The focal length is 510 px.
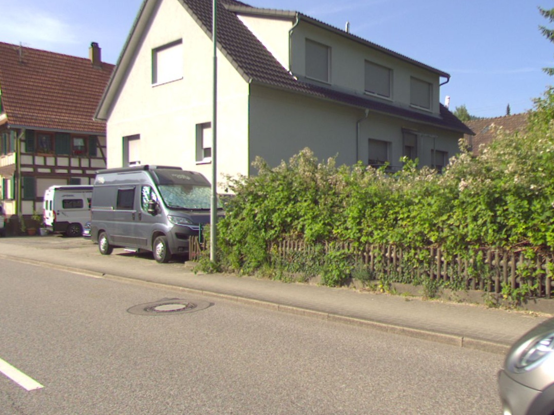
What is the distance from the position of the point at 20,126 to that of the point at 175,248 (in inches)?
811

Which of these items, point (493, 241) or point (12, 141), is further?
point (12, 141)

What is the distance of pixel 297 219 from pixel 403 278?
2676 millimetres

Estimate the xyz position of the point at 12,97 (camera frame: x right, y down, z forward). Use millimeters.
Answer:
(-14672, -6048, 30855)

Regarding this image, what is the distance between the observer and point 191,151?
55.8ft

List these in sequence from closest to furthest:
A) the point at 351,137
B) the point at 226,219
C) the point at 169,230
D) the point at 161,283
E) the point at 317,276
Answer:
the point at 317,276
the point at 161,283
the point at 226,219
the point at 169,230
the point at 351,137

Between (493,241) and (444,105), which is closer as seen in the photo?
(493,241)

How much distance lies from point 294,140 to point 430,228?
939cm

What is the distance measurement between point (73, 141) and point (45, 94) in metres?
3.35

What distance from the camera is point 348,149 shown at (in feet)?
59.3

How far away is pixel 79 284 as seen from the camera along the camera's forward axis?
11.3 metres

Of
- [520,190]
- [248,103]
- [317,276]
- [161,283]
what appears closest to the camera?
[520,190]

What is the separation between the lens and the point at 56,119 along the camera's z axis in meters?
31.2

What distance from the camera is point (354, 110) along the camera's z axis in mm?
18292

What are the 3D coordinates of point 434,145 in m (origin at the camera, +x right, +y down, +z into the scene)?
(7.14, -2.71, 22.27)

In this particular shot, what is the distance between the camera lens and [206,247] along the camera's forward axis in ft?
38.8

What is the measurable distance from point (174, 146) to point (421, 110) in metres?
11.1

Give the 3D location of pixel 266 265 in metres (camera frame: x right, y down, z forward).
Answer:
(-0.18, 1.12, 10.13)

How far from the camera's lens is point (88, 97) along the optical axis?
34.0m

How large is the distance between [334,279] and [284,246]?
165 cm

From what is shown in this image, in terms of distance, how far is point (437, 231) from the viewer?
7335mm

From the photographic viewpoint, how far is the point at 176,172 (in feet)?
49.0

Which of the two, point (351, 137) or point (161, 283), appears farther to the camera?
point (351, 137)
